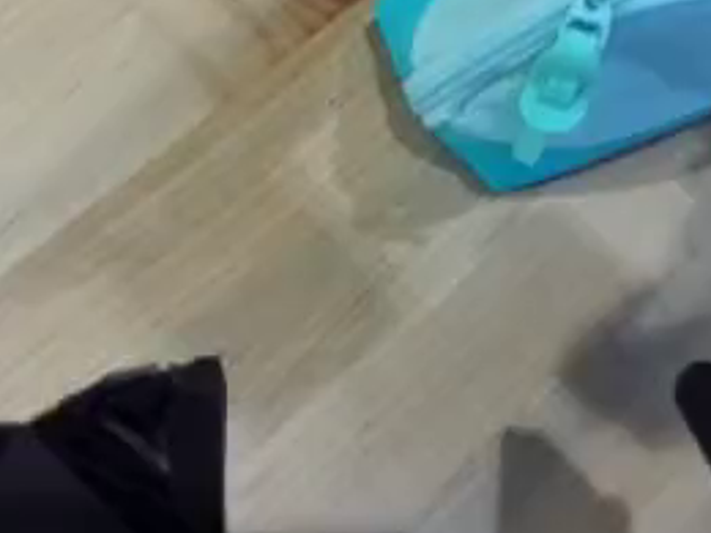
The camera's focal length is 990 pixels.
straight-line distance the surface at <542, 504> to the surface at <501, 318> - 5.9 centimetres
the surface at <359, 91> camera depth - 34.0 centimetres
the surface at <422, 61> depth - 30.4 centimetres
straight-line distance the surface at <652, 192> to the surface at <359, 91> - 10.4 centimetres
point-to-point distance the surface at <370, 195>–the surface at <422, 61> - 4.7 centimetres
